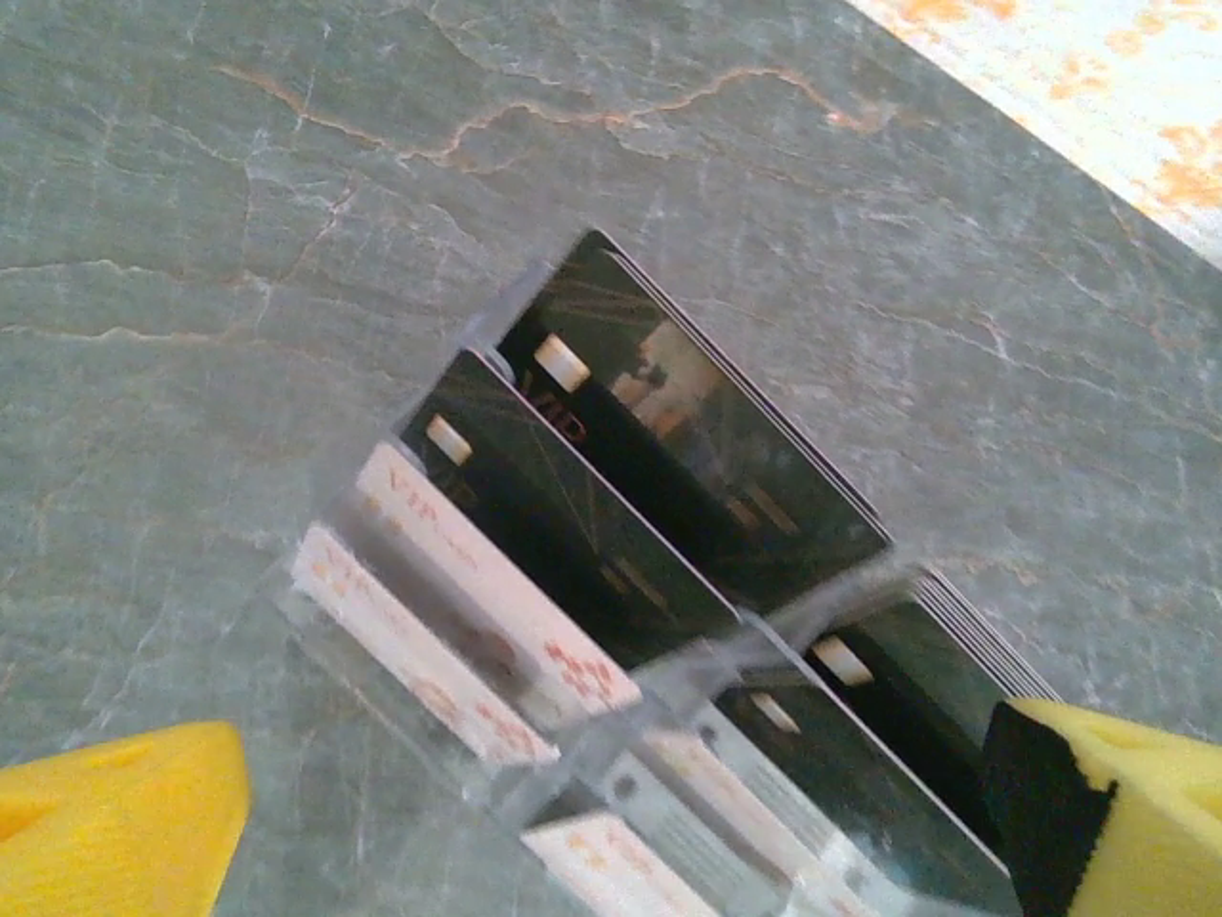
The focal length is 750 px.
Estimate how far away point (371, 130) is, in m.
0.261
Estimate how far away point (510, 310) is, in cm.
16.7
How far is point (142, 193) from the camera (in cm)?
23.9
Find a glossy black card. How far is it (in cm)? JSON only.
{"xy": [499, 459], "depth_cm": 17.4}
